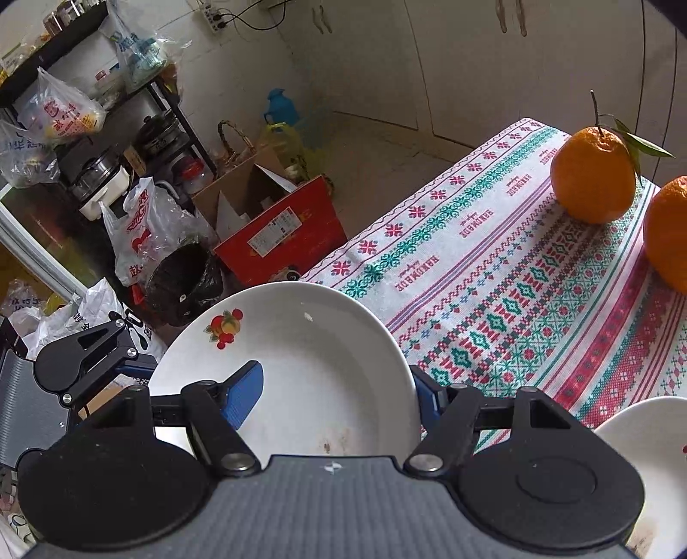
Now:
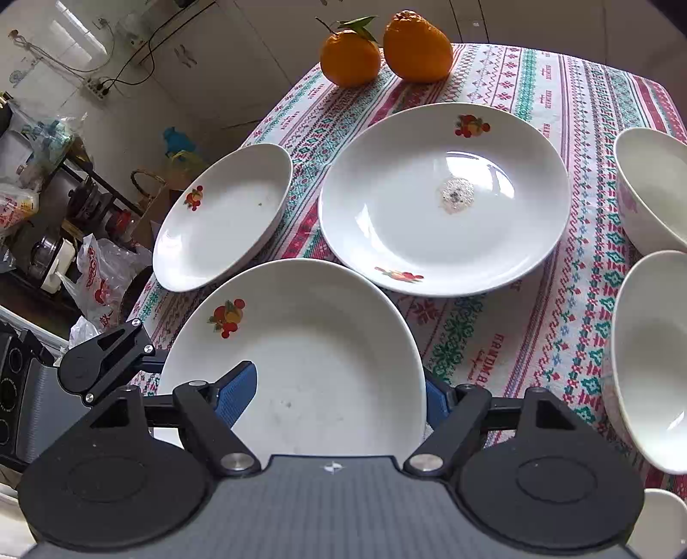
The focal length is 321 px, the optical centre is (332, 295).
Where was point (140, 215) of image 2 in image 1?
[213, 173]
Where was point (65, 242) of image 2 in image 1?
[122, 171]
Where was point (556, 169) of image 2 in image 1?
out of view
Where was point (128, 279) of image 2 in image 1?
[175, 242]
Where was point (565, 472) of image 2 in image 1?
on the gripper
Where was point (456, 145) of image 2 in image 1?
[673, 464]
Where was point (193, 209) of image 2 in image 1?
hidden
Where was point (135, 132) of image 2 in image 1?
[240, 79]
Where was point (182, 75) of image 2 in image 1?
[310, 38]
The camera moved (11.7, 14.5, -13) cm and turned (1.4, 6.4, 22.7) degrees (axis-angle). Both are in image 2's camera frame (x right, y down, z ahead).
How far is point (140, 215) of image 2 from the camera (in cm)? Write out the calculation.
In image 1: (213, 173)
Lens distortion: too large to triangulate
Depth by eye: about 126.5 cm
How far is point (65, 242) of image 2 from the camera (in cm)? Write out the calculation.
In image 1: (122, 171)
Lens distortion: too large to triangulate
Depth by eye: about 98.2 cm
